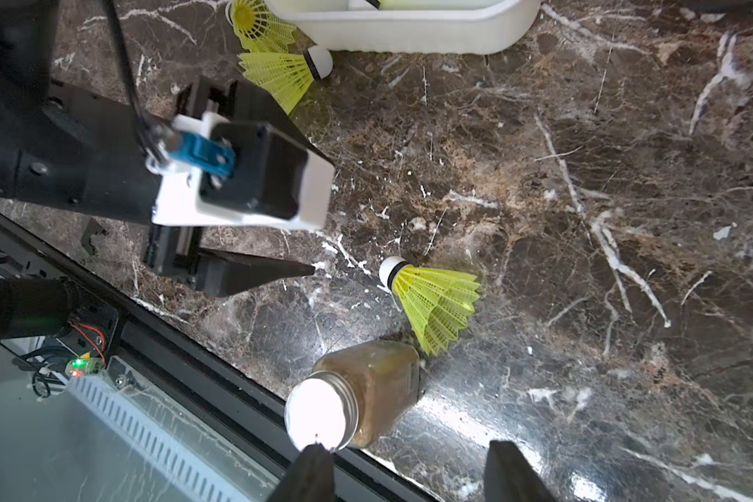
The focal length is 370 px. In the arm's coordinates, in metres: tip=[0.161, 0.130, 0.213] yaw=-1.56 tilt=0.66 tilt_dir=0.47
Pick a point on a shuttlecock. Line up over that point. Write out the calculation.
Shuttlecock: pixel (438, 294)
Going straight down, the gripper lands at: (498, 351)
Error right in the image: about -0.038 m
Error up in the image: about 0.041 m
Image right, in the arm's axes = (cos(yaw), sin(yaw)) = (cos(-1.56), sin(-1.56)) = (0.011, -1.000)
Image up, in the arm's axes = (-sin(yaw), cos(yaw)) = (1.000, 0.011)
Move = error right * image right + error up * image up = -0.038 * (0.011, -1.000) + 0.041 * (1.000, 0.011) = (0.041, 0.038) m
Goal = tip + move = (0.161, 0.130) + (0.041, 0.038) = (0.202, 0.168) m
Distance to move = sqrt(0.041^2 + 0.038^2) = 0.056 m
Already lined up (within 0.02 m)? 0.056 >= 0.02, so no
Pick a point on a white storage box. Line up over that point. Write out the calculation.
White storage box: pixel (475, 14)
Going straight down, the gripper lands at: (498, 351)
Error right in the image: about -0.005 m
Error up in the image: about 0.218 m
Image right, in the arm's axes = (cos(yaw), sin(yaw)) = (cos(-1.56), sin(-1.56)) = (0.011, -1.000)
Image up, in the arm's axes = (-sin(yaw), cos(yaw)) = (1.000, 0.011)
Move = error right * image right + error up * image up = -0.005 * (0.011, -1.000) + 0.218 * (1.000, 0.011) = (0.218, 0.007) m
Goal = tip + move = (0.161, 0.130) + (0.218, 0.007) = (0.379, 0.137) m
Distance to move = sqrt(0.218^2 + 0.007^2) = 0.218 m
Already lined up (within 0.02 m)? 0.218 >= 0.02, so no
